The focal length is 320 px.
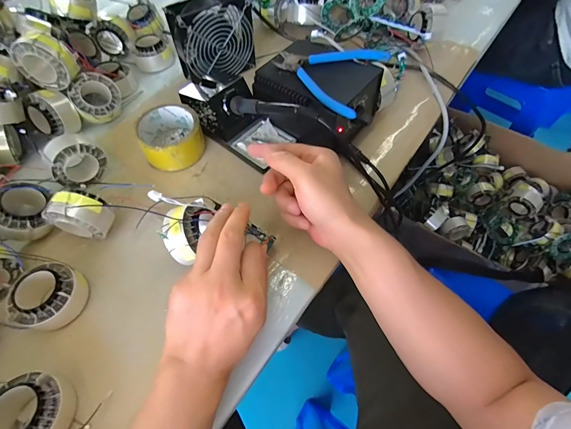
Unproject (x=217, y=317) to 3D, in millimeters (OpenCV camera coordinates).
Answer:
(-57, 85, 262)

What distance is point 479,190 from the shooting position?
0.85 m

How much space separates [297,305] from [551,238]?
736mm

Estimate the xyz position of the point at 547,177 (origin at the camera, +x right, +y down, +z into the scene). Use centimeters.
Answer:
(78.1, -11.1, 94.1)

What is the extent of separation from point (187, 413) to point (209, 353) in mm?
47

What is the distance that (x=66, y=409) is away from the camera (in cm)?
29.8

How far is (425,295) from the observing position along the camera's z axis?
0.32 metres

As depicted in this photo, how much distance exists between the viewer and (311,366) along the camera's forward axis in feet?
3.25

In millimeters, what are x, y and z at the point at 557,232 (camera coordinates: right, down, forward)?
(644, 43, 748)

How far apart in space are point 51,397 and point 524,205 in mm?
934

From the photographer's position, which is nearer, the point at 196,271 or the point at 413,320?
the point at 196,271

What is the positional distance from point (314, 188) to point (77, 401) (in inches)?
12.13

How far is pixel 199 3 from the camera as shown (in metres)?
0.46

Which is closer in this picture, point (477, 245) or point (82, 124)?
point (82, 124)

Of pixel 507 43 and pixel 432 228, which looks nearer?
pixel 432 228

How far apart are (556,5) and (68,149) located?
1.19 m

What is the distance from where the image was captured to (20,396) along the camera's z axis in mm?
305

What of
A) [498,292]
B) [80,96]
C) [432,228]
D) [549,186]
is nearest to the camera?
[80,96]

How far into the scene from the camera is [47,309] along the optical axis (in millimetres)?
318

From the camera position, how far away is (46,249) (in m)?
0.38

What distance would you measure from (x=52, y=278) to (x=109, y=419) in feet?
0.49

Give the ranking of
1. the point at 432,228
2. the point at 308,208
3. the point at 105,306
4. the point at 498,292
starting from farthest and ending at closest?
the point at 432,228
the point at 498,292
the point at 105,306
the point at 308,208

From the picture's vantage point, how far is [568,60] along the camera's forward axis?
84.0 centimetres
